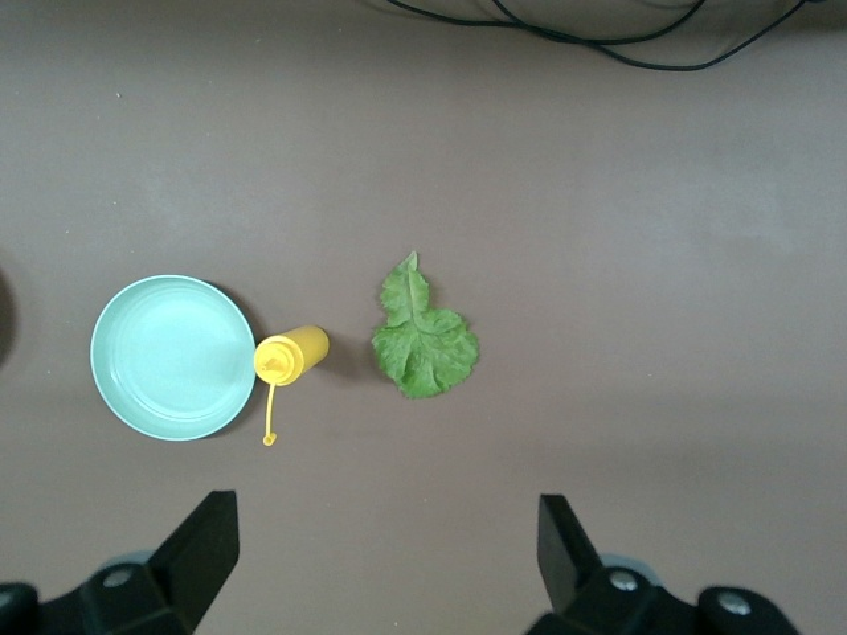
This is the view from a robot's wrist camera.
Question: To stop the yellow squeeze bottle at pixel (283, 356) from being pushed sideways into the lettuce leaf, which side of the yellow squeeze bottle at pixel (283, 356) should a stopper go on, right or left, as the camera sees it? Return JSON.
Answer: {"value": "right"}

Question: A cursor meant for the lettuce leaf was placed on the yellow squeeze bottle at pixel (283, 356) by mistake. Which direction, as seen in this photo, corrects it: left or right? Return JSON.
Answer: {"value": "right"}

